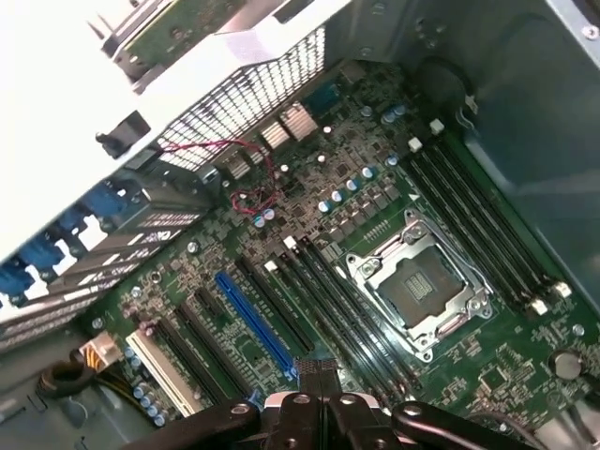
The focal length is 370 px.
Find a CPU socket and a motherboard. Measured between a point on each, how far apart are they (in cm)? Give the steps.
CPU socket: at (417, 280), depth ≈ 28.3 cm
Motherboard: at (388, 262), depth ≈ 27.8 cm
Difference in the image plane ≈ 2.8 cm
Depth difference = 28.3 - 27.8 = 0.5 cm
Distance = sqrt(difference in the image plane^2 + depth difference^2) = sqrt(2.8^2 + 0.5^2) = 2.8 cm
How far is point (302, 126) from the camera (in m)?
0.257
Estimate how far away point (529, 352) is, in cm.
28.1
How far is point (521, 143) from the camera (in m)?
0.222
